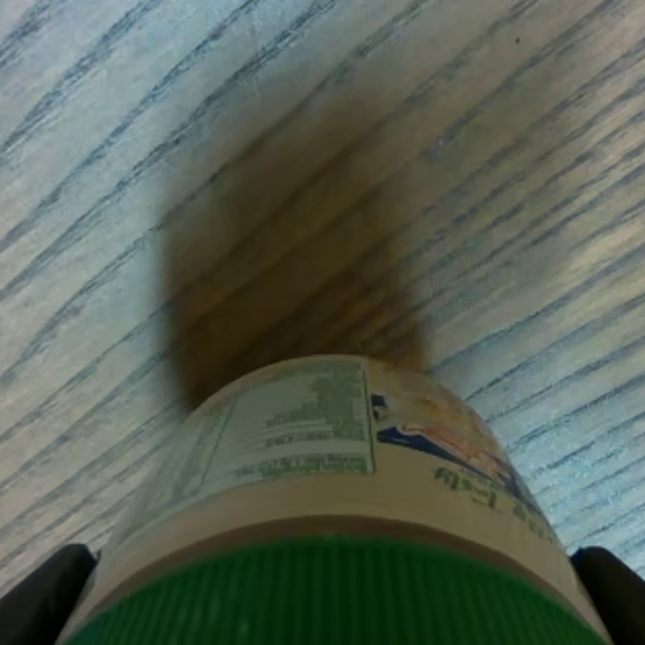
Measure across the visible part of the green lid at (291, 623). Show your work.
Physical size ≈ 5.0 cm
Endpoints: (87, 624), (581, 622)
Size in pixels = sqrt((581 - 87)^2 + (624 - 622)^2) = 494 px
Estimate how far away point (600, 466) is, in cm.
15.4
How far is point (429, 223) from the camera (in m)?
0.133
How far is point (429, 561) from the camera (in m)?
0.066
